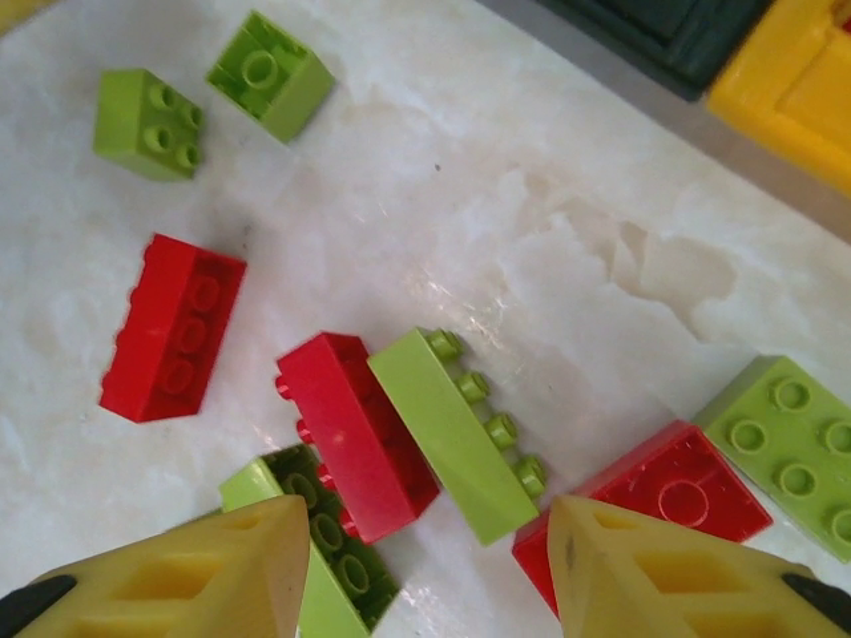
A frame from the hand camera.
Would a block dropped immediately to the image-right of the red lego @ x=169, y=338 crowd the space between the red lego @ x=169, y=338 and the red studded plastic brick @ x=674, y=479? Yes.
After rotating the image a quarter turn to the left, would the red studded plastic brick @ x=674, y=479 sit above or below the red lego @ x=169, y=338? Above.
